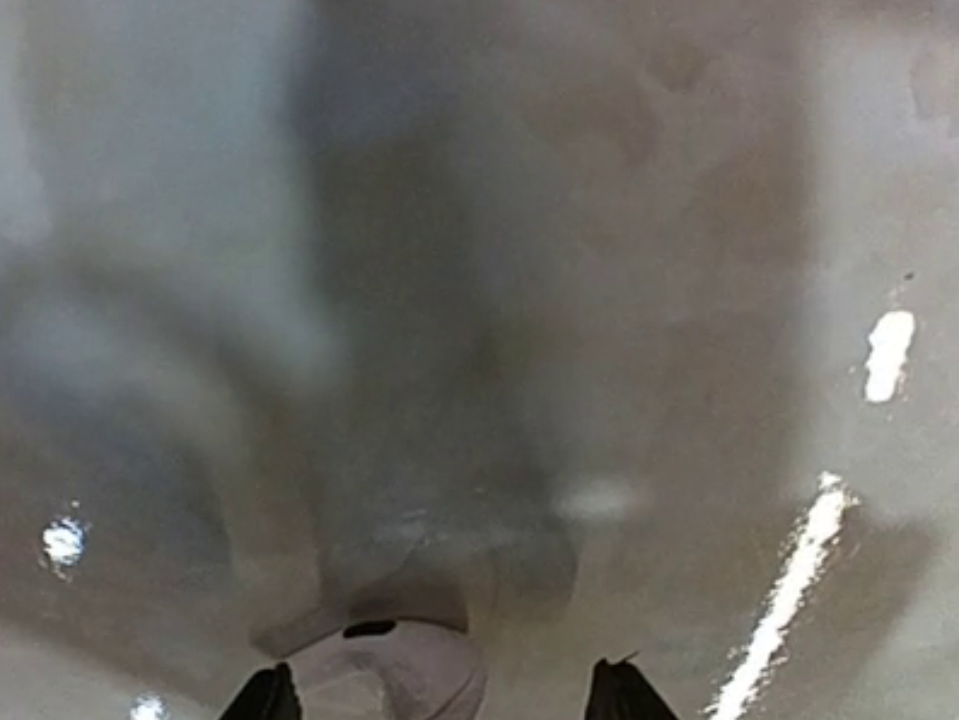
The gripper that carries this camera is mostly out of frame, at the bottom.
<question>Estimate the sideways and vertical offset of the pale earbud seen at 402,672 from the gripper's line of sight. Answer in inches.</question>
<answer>0.2 in to the left, then 0.1 in up</answer>
